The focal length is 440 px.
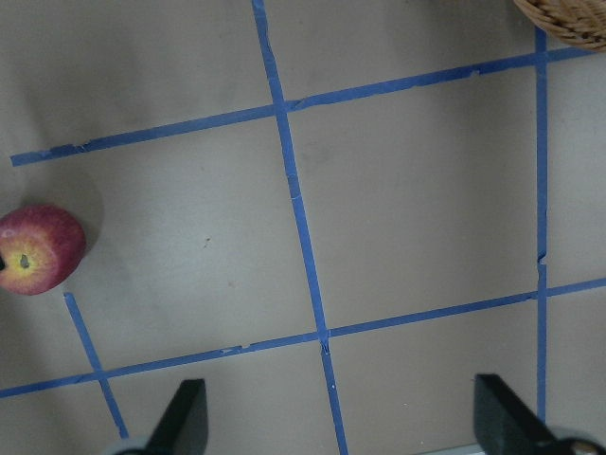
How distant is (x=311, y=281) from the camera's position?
0.449m

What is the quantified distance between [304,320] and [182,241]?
15.0 centimetres

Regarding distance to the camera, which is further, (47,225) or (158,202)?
(158,202)

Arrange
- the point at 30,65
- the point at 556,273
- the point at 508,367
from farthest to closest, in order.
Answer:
the point at 508,367, the point at 556,273, the point at 30,65

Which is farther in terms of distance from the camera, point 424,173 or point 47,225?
point 424,173

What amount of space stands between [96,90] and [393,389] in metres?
0.429

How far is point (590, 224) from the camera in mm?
443

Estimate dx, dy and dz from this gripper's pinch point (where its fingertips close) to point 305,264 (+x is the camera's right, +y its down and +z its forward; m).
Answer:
(-0.011, -0.020, 0.283)

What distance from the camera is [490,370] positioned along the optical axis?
19.56 inches

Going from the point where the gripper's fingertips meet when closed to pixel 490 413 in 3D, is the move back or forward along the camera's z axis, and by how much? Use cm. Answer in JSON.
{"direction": "back", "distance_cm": 2.8}

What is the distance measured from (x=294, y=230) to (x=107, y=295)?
201 millimetres

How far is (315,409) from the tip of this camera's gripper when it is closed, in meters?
0.374

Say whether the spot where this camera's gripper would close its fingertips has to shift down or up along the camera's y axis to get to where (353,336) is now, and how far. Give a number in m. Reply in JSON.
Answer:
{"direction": "down", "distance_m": 0.059}

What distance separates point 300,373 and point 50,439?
29.9cm

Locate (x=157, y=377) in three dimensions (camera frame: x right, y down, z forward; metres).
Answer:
(-0.161, 0.164, 0.480)

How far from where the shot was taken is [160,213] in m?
0.419

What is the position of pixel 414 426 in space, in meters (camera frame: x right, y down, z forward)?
(0.129, 0.234, 0.518)

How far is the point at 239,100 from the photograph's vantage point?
1.274 feet

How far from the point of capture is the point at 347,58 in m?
0.381

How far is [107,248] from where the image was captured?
1.408ft

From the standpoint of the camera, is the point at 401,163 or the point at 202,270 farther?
the point at 202,270

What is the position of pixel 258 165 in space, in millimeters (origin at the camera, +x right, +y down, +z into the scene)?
(-44, -58, 408)

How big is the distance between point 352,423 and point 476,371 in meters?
0.154

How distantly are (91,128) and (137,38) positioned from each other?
89 millimetres

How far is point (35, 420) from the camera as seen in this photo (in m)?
0.492

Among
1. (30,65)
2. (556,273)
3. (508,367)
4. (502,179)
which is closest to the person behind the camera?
(30,65)

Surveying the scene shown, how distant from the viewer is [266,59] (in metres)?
0.378
